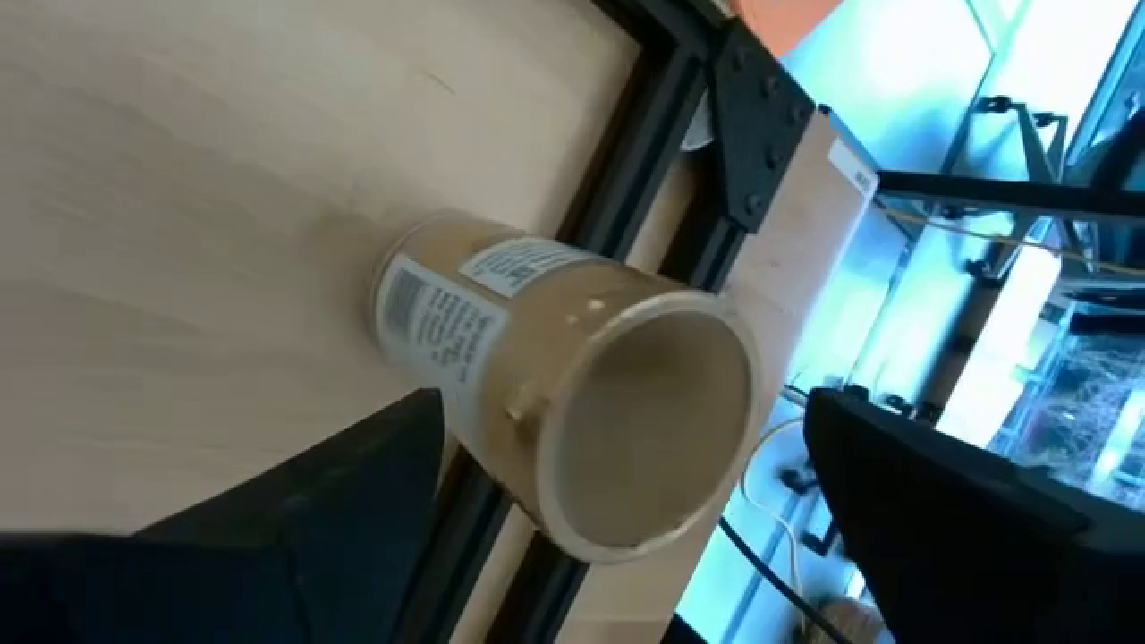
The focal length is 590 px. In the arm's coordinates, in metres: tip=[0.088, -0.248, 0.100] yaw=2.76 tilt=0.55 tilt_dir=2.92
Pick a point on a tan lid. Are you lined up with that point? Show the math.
Tan lid: at (557, 403)
Spot straight below the gripper: (437, 304)
Gap right in the picture: about -0.015 m (as if seen from straight overhead; perspective puts the point's pixel right of the landing spot)
Gap up in the picture: about 0.008 m (as if seen from straight overhead; perspective puts the point's pixel below the landing spot)
Picture right, in the arm's axes = (cos(yaw), sin(yaw)) = (cos(2.76), sin(2.76)) = (-0.928, 0.372)
Picture up, in the arm's axes = (-sin(yaw), cos(yaw)) = (-0.372, -0.928)
Move = gap right * picture right + gap up * picture up = -0.015 * (-0.928, 0.372) + 0.008 * (-0.372, -0.928) = (0.011, -0.013) m
New position = tip + move = (0.088, -0.248) + (0.011, -0.013) = (0.099, -0.261) m
Length of the move = sqrt(0.011^2 + (-0.013)^2) = 0.017 m
Lined up (within 0.02 m)? 0.017 < 0.02, so yes
